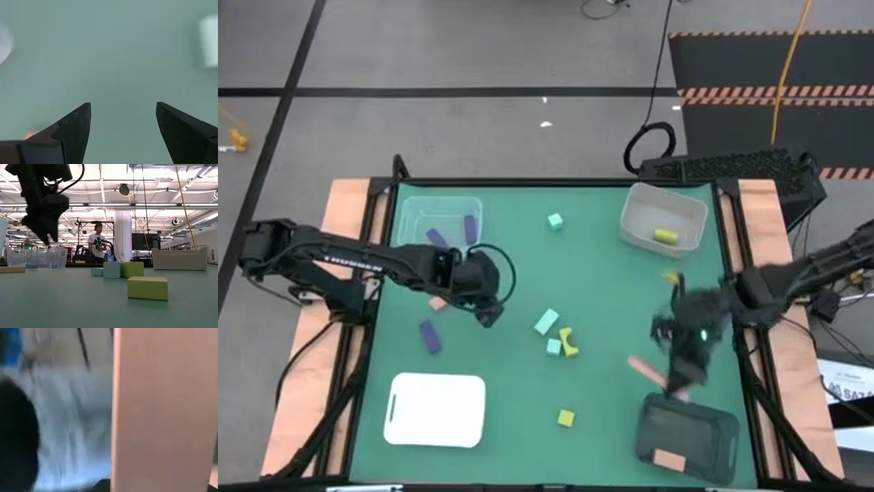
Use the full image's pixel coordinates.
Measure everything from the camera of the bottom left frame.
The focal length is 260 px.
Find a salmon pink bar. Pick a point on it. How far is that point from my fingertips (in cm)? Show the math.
Where the fingertips would meet: pixel (144, 488), depth ≈ 10.9 cm
Salmon pink bar: pixel (171, 426), depth ≈ 6.9 cm
Forward = object depth - fingertip depth = 6.9 - 10.9 = -4.0 cm
Right of the fingertips ≈ 0.3 cm
Down from the fingertips ≈ -2.3 cm
Straight-line distance = sqrt(forward^2 + right^2 + down^2) = sqrt((-4.0)^2 + 0.3^2 + (-2.3)^2) = 4.6 cm
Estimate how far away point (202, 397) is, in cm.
6.6
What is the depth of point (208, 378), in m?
0.064
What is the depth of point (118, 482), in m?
0.077
